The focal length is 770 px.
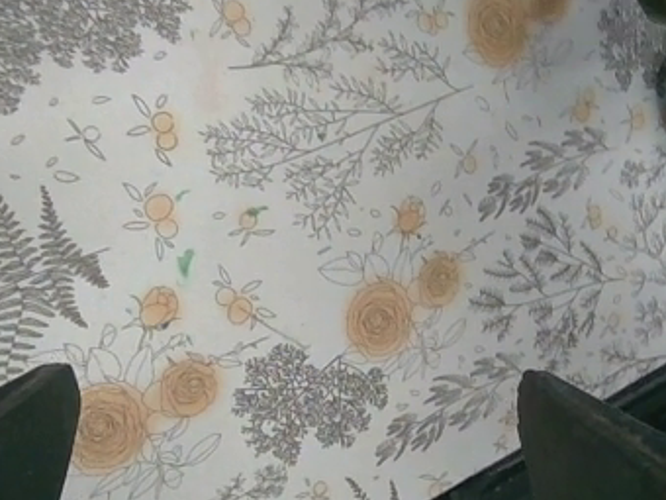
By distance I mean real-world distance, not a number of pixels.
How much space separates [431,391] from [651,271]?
0.18m

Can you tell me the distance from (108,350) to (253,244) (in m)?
0.08

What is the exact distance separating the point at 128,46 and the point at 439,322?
21.1cm

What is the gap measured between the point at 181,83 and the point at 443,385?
209 mm

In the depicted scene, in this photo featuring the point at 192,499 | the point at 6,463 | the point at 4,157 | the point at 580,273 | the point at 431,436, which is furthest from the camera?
the point at 580,273

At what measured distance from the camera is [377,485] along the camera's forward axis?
0.40m

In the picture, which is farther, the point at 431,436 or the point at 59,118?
the point at 431,436

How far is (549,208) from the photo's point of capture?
1.480 ft

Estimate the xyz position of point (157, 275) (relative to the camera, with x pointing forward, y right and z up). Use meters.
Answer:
(0.338, -0.078, -0.011)

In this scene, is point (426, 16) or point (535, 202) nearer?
point (426, 16)

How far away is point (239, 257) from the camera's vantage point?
1.172 ft

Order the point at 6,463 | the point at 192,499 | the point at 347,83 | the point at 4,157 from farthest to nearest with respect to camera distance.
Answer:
the point at 347,83 → the point at 192,499 → the point at 4,157 → the point at 6,463

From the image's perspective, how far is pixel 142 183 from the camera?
33.3 centimetres

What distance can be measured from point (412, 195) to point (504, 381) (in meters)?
0.12

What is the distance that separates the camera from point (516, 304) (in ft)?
1.45

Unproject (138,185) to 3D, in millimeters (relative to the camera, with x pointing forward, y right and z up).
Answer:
(332, -85, 28)

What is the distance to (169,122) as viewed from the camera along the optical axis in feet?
1.11

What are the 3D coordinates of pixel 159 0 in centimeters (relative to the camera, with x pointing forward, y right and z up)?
(33.4, -7.5, 10.7)

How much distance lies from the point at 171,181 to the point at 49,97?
0.200 ft

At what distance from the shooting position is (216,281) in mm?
352

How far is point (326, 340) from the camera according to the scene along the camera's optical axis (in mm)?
382

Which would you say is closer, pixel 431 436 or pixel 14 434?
pixel 14 434

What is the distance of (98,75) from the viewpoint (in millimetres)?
323
